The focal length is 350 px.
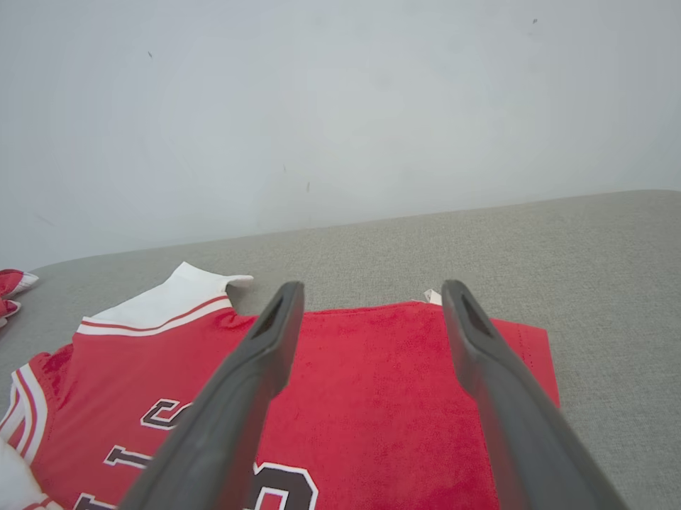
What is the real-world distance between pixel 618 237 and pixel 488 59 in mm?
316

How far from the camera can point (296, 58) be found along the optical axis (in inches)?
20.40

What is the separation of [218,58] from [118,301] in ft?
1.22

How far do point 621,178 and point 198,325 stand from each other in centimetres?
66.6

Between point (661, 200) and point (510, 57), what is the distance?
0.28 metres

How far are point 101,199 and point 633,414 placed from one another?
849 mm

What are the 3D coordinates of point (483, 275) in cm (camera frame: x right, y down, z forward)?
(13.4, 2.0, 31.5)

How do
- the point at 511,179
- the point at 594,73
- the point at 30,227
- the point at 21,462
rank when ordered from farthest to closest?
the point at 30,227
the point at 511,179
the point at 594,73
the point at 21,462

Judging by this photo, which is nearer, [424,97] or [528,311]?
[528,311]

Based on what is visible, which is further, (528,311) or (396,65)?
(396,65)

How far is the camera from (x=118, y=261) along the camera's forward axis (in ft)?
1.75

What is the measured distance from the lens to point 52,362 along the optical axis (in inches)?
12.82

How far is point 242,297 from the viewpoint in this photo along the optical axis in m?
0.37

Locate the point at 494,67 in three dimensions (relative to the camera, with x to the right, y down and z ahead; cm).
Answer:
(22.4, -27.5, 48.1)

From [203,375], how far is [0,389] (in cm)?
21.7

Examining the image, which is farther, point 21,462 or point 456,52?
point 456,52

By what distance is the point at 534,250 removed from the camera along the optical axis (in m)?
0.33

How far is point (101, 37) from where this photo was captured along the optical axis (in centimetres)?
54.3

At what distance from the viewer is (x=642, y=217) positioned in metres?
0.35

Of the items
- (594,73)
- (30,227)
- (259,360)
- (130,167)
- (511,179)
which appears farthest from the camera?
(30,227)

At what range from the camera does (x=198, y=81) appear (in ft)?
1.84

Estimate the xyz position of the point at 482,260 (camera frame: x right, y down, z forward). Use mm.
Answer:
(142, 5, 335)

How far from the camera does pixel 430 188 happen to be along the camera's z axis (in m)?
0.60
